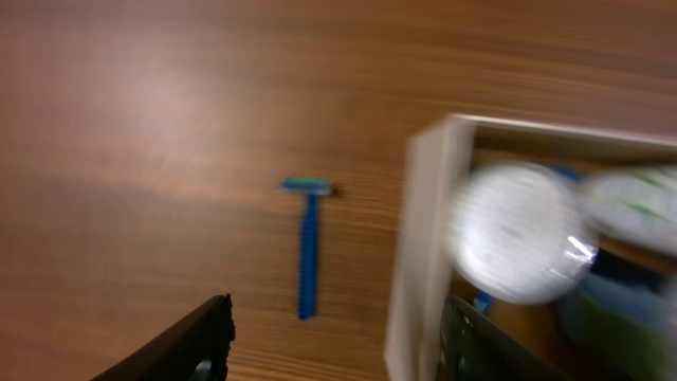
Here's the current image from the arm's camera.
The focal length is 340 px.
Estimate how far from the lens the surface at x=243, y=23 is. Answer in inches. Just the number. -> 10.8
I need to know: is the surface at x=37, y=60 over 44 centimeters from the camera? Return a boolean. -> false
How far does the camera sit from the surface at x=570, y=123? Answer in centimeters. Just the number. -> 27.9
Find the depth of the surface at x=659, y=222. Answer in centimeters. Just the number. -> 19.4
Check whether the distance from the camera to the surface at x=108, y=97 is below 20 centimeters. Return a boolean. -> false
